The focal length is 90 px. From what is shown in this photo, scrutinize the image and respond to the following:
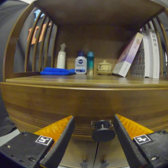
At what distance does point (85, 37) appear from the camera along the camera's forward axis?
1.508 feet

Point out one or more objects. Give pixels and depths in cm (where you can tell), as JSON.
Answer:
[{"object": "closed drawer", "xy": [95, 102], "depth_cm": 14.3}, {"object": "countertop", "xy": [92, 81]}]

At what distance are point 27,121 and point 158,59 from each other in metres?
0.512

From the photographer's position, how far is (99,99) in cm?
14.1

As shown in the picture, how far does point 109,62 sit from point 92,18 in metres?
0.317

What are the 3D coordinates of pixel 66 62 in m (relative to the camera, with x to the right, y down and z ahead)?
(-0.102, -0.136, 0.495)

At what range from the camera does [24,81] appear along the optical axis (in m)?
0.174

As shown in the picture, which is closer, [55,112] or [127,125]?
[127,125]

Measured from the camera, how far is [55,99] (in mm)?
151

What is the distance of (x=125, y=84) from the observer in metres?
0.145

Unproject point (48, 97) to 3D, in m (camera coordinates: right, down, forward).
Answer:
(-0.064, 0.029, 0.152)

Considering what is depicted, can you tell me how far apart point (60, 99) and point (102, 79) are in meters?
0.118

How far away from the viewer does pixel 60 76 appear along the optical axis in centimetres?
30.3

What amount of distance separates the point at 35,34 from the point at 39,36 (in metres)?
0.631

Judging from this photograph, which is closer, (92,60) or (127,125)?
(127,125)

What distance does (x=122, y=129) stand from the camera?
0.290ft

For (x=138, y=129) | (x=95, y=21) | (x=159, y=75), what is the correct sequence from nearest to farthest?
(x=138, y=129)
(x=159, y=75)
(x=95, y=21)

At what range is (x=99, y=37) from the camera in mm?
452
